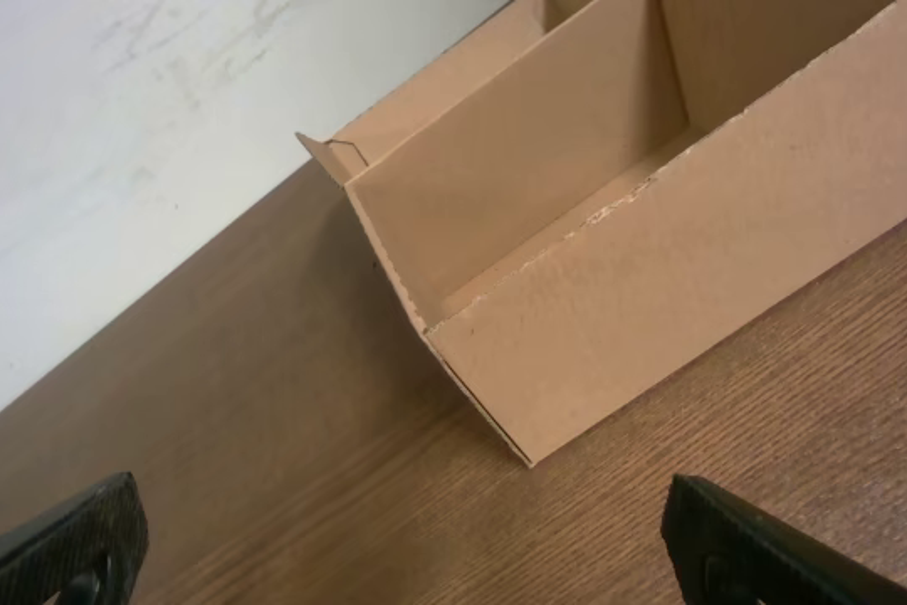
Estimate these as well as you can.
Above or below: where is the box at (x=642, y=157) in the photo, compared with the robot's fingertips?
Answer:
above
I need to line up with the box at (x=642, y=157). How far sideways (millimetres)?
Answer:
140 millimetres to the right
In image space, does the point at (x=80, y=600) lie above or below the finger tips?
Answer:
below
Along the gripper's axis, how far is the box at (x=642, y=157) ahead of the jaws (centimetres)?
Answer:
26.5 centimetres
